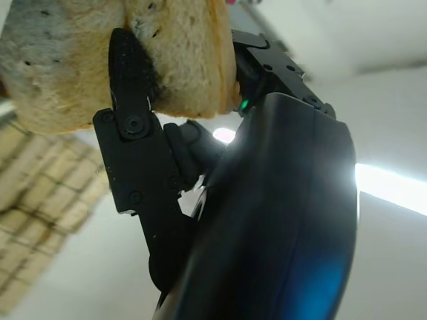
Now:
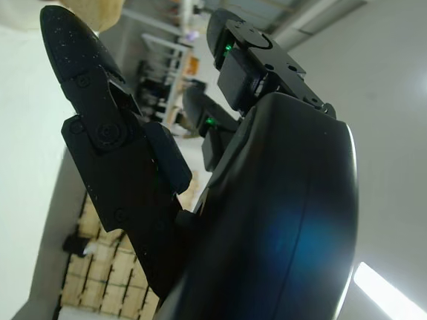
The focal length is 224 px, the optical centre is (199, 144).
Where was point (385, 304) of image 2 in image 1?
out of view
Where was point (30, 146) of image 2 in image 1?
out of view
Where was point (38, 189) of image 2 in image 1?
out of view
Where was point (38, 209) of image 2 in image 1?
out of view
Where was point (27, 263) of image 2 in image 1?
out of view
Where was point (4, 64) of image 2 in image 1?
out of view
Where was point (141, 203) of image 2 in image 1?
on the gripper
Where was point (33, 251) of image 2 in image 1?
out of view
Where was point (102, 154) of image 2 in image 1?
on the gripper
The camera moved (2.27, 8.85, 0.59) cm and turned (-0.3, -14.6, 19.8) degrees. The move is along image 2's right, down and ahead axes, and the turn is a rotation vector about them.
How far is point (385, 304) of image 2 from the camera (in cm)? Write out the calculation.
Same point in image 1: out of view, so can't triangulate
Depth by eye ≈ 141.4 cm
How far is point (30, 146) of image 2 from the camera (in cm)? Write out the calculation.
Same point in image 1: out of view, so can't triangulate
Depth by eye ≈ 40.2 cm
